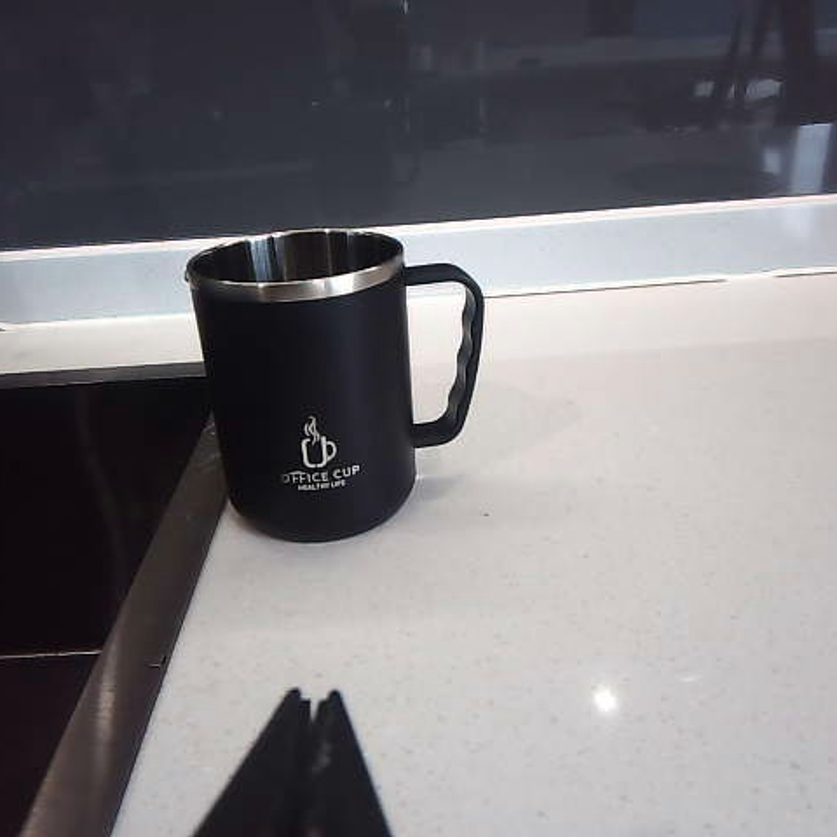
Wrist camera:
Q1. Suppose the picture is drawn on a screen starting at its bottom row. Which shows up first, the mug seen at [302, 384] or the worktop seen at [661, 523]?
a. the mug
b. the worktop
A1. b

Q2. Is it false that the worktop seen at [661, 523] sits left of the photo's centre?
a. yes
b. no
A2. a

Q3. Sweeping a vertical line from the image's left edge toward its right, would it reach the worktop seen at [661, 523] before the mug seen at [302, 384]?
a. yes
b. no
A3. b

